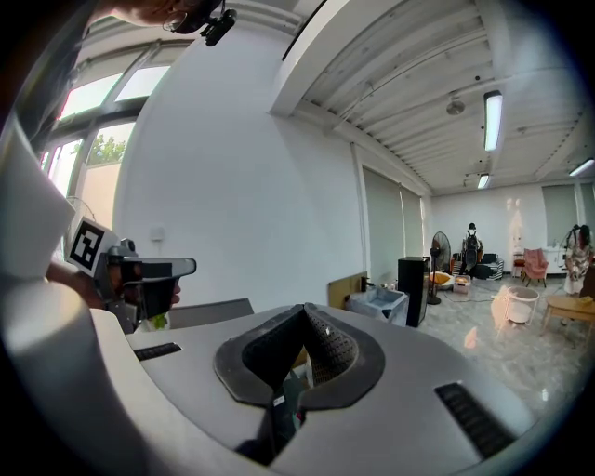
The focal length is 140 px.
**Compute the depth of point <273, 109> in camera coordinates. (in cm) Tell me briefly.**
Roughly 104.1 cm.

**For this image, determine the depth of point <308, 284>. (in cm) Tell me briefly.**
I'd say 124.0 cm.

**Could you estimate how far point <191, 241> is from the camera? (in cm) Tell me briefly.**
Point <191, 241> sits about 78.2 cm away.

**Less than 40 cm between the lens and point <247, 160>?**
no

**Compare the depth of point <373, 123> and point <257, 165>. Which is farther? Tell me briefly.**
Point <373, 123>.

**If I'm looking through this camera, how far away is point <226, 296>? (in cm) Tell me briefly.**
I'd estimate 88.4 cm.

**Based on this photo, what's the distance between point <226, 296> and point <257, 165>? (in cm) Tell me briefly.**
roughly 101.8 cm

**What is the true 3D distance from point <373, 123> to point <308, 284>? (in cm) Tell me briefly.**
Best guess: 215.9 cm.

